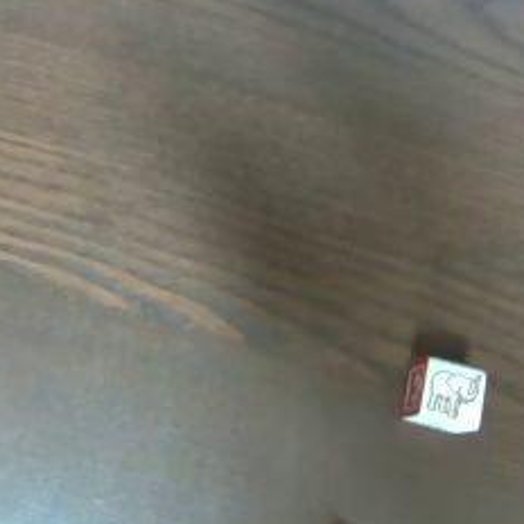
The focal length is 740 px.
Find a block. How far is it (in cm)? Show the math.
Pixel: (443, 407)
Endpoints: (408, 388), (481, 403)
Size in the image = sqrt((481 - 408)^2 + (403 - 388)^2) = 75 px
Physical size ≈ 3.5 cm
Distance = focal length * physical size / size in the image = 740 * 3.5 / 75 = 34.5 cm
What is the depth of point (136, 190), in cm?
41.2
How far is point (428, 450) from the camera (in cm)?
38.0
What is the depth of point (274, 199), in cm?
41.6
